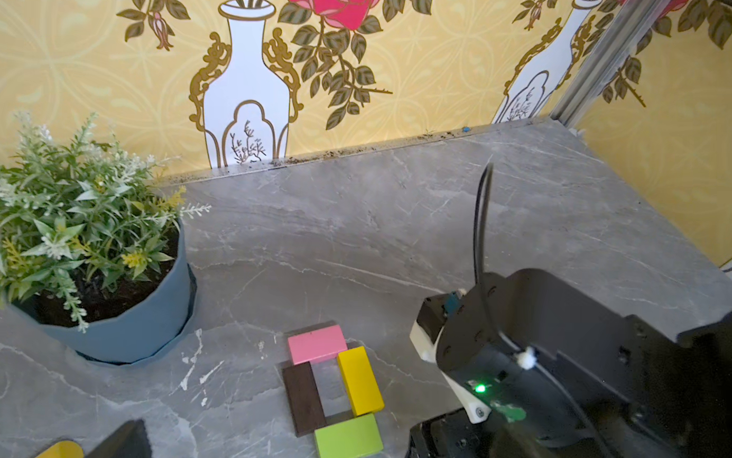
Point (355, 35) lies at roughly 49.0 cm from the camera.
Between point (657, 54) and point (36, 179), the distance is 90.0 cm.
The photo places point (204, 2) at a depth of 37.5 cm.
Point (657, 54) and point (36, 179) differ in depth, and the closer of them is point (36, 179).
